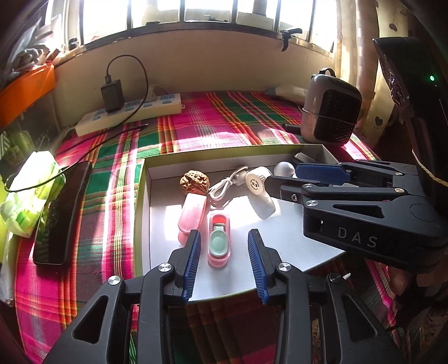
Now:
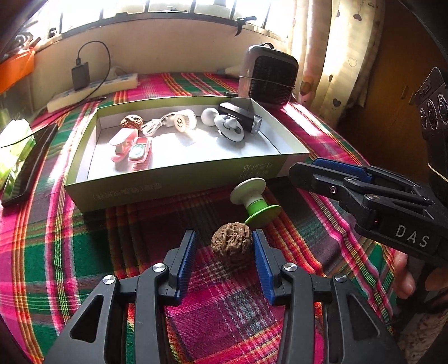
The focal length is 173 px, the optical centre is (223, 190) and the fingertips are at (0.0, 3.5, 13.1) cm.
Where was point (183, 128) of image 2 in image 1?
[259, 192]
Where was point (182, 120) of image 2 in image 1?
[258, 182]
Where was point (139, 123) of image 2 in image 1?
[205, 185]
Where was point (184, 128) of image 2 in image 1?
[260, 192]
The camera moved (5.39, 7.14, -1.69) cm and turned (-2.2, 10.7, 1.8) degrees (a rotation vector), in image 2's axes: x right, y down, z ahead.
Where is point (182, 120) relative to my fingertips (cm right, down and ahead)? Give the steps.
Same point in image 1: (258, 182)
Lens distortion: too large to triangulate
Depth ~ 19.6 cm
Right of the camera ~ -5.1 cm
Down from the camera ~ -8.6 cm
Offset = (right, down, depth) - fingertips = (-5.1, -8.6, 19.6) - (0.0, 3.5, 13.1) = (-5.1, -12.1, 6.5) cm
Between the fingers? no
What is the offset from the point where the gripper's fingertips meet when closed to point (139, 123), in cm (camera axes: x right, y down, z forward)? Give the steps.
Same point in image 1: (205, 185)
Lens distortion: too large to triangulate
Depth ~ 18.1 cm
Right of the camera ~ -10.3 cm
Down from the camera ~ -8.1 cm
Offset = (right, down, depth) - fingertips = (-10.3, -8.1, 18.1) - (0.0, 3.5, 13.1) = (-10.3, -11.6, 5.0) cm
Between the fingers? no
